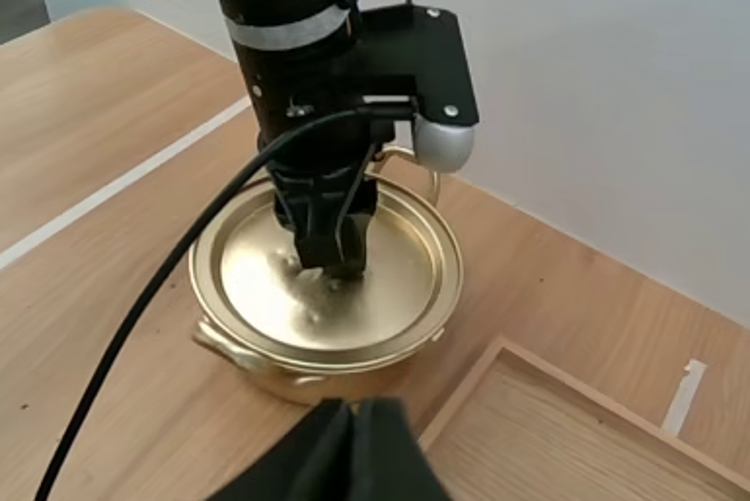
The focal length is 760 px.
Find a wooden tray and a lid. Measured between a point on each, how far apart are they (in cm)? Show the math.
Wooden tray: pixel (599, 500), depth ≈ 45.5 cm
Lid: pixel (312, 322), depth ≈ 44.0 cm
Offset in the image plane ≈ 20.2 cm
Depth offset = 45.5 − 44.0 = 1.5 cm
Distance = √(offset in the image plane² + depth offset²) = √(20.2² + 1.5²) = 20.3 cm
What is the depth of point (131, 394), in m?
0.465
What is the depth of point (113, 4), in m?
0.781
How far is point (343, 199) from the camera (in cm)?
37.1
